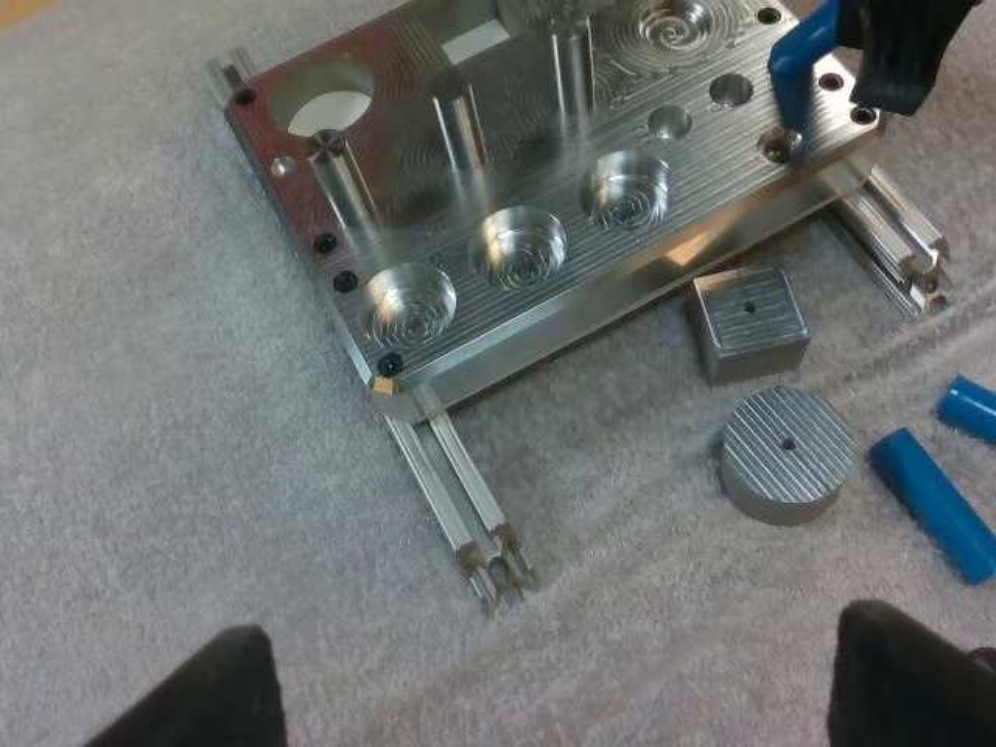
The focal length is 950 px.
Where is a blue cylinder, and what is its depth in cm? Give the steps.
Position in the image: (900, 459)
Endpoints: (920, 522), (958, 490)
Apparent size = sqrt((958 - 920)^2 + (522 - 490)^2) = 50 px
Actual size: about 1.9 cm
Distance from the camera = focal length * actual size / apparent size = 950 * 1.9 / 50 = 36.1 cm
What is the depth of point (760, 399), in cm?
38.2
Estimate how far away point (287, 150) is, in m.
0.427
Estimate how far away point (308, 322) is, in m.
0.454
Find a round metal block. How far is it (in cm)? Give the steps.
Position in the image: (786, 459)
Endpoints: (753, 518), (814, 395)
Apparent size = sqrt((814 - 753)^2 + (518 - 395)^2) = 137 px
Actual size: about 5.5 cm
Distance from the camera = focal length * actual size / apparent size = 950 * 5.5 / 137 = 38.1 cm
